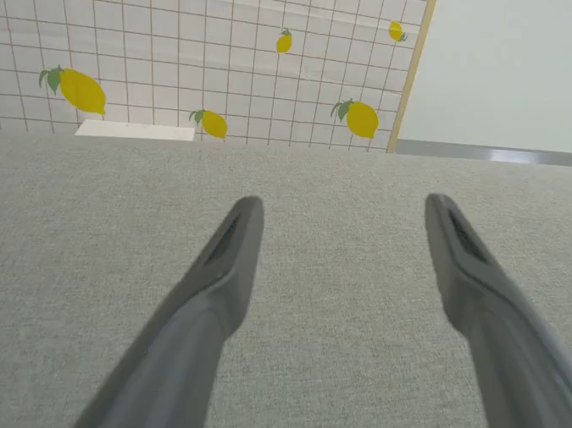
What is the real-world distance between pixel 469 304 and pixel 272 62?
2.832 ft

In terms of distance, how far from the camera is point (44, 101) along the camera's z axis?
885mm

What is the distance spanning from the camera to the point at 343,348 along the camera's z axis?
23.4 cm

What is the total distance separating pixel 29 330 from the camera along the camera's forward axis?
0.756 feet

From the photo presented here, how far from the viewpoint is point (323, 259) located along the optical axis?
29.0 centimetres

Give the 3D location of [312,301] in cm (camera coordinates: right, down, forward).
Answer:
(1.7, 5.3, 25.9)

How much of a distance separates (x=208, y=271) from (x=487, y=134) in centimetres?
133.0

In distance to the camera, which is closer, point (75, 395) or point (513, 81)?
point (75, 395)

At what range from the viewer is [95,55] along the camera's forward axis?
83.6 cm

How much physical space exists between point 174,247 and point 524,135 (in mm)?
1298

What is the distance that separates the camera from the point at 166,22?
80.7cm

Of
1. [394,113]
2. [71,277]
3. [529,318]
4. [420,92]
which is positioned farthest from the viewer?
[420,92]

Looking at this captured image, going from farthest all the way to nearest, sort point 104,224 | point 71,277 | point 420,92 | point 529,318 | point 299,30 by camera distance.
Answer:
point 420,92, point 299,30, point 104,224, point 71,277, point 529,318

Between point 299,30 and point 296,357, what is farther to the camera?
point 299,30

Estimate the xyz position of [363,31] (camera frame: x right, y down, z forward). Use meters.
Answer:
(0.163, -0.390, 0.847)

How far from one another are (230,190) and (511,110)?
1144 mm

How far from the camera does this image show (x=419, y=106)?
3.740 ft

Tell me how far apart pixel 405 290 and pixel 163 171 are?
0.740 feet

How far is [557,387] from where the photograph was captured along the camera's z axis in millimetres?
59

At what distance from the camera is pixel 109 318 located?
241 mm

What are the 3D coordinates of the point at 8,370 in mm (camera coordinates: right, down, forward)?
(-130, 74, 212)

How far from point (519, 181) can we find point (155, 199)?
38.2 centimetres

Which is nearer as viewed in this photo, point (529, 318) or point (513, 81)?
point (529, 318)
